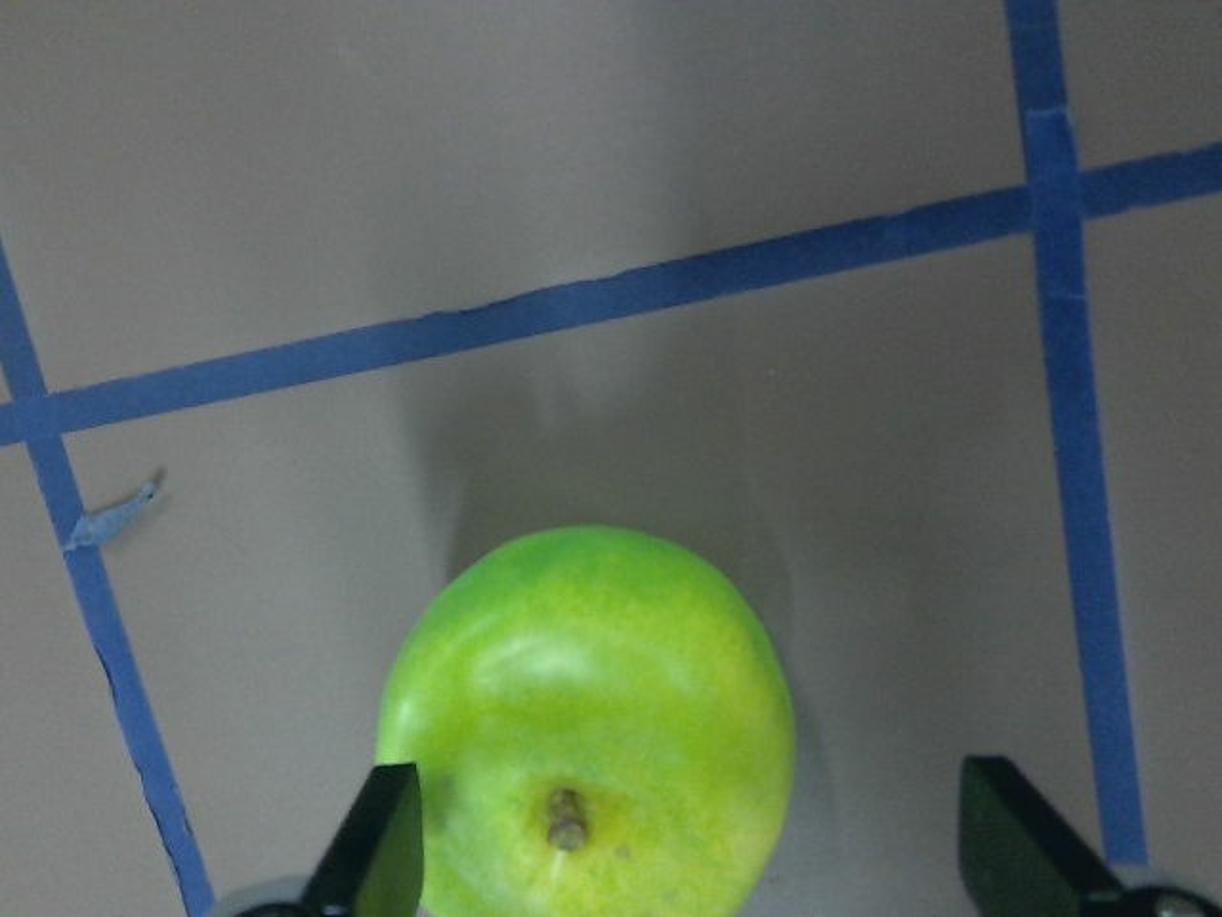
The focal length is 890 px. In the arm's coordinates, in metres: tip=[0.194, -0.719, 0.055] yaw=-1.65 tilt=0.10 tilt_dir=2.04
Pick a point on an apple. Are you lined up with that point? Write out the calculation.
Apple: pixel (587, 705)
Where the gripper would land: (684, 779)
Gap right in the image ≈ -0.017 m
Gap up in the image ≈ 0.016 m
Image right, in the arm's axes = (cos(yaw), sin(yaw)) = (cos(-1.65), sin(-1.65)) = (-0.079, -0.997)
Image up, in the arm's axes = (-sin(yaw), cos(yaw)) = (0.997, -0.079)
Move = gap right × image right + gap up × image up = -0.017 × (-0.079, -0.997) + 0.016 × (0.997, -0.079) = (0.017, 0.016) m
New position = tip + move = (0.194, -0.719) + (0.017, 0.016) = (0.211, -0.703) m
Length of the move = √(0.017² + 0.016²) = 0.023 m
Lined up (within 0.02 m)? 0.023 ≥ 0.02, so no
